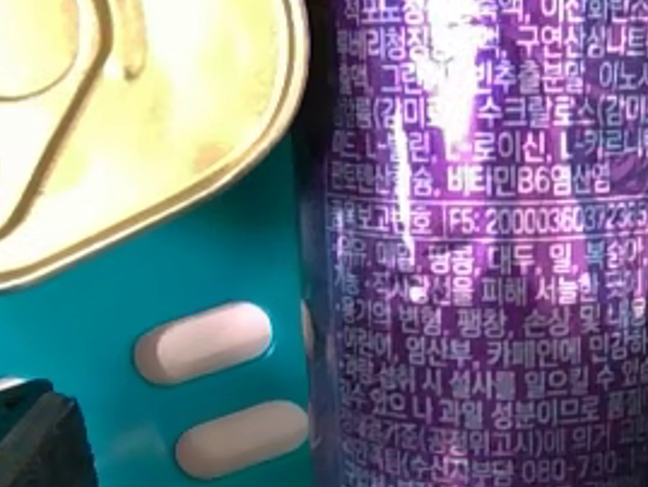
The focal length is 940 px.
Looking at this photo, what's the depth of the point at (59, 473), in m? 0.115 meters
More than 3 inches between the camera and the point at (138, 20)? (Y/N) Y
